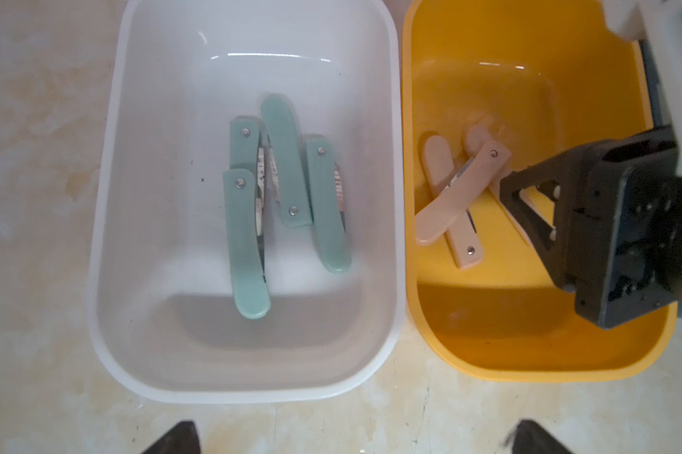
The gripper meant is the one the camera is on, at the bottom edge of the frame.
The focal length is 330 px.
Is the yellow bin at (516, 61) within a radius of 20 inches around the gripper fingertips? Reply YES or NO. YES
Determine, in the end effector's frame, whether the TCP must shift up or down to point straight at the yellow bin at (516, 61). up
